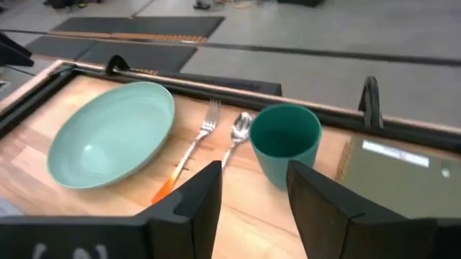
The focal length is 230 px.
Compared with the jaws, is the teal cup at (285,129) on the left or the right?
right

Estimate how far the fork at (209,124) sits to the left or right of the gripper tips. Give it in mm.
Something like 56 mm to the left.

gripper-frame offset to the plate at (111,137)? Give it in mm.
The fingertips will meet the plate at (111,137) after a gripper-frame move of 259 mm to the left, 120 mm down and 339 mm forward.

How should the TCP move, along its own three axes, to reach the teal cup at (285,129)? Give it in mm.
It's 55 mm to the right, 47 mm down and 183 mm forward in the gripper's frame.

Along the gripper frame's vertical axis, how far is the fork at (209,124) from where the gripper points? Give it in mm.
The up/down offset of the fork at (209,124) from the tool axis, in gripper coordinates, is 83 mm down.

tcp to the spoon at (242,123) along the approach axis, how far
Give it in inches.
About 10.8 in.

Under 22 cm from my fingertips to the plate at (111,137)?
No.

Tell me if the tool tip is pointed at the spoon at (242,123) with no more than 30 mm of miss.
No.

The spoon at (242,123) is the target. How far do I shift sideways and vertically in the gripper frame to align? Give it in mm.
Aligning the claw with the spoon at (242,123) in the tool frame takes 3 mm to the right and 69 mm down.

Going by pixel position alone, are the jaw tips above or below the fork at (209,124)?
The jaw tips appear below the fork at (209,124) in the picture.

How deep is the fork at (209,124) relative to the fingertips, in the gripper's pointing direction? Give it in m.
0.308 m more.

